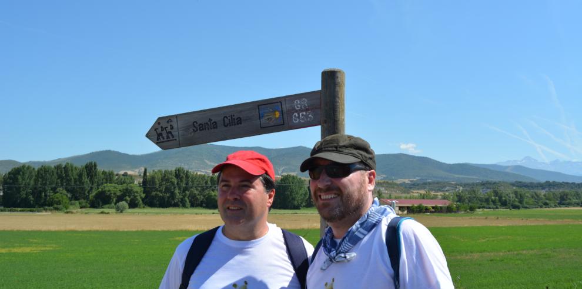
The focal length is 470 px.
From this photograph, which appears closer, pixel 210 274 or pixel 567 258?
pixel 210 274

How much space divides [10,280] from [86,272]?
2.77 m

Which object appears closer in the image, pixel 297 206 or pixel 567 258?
pixel 567 258

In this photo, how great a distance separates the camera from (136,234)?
4138 centimetres

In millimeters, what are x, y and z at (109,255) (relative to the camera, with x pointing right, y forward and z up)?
(-9878, 25359, -6052)

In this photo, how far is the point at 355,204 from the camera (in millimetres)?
2314

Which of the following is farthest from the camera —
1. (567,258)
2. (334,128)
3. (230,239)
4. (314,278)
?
(567,258)

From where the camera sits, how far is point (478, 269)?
19.2 m

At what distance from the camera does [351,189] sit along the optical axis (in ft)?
7.64

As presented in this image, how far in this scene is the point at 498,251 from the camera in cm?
2725

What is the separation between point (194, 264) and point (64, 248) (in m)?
30.3

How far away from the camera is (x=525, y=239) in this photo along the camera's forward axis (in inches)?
1401

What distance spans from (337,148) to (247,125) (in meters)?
1.49

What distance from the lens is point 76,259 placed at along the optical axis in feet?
77.9

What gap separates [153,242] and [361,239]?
3467 cm

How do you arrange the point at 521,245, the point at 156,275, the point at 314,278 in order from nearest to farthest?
the point at 314,278 < the point at 156,275 < the point at 521,245

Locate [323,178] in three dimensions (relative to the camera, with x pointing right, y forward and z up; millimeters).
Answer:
(163, 2373, -171)

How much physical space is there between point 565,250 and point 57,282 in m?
26.6

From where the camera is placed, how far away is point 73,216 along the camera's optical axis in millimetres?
65875

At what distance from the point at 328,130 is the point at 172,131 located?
1.34 metres

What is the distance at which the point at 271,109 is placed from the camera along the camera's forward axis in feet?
12.1

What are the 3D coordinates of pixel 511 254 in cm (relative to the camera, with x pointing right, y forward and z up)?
(1210, 2553, -603)

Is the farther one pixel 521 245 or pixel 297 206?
pixel 297 206
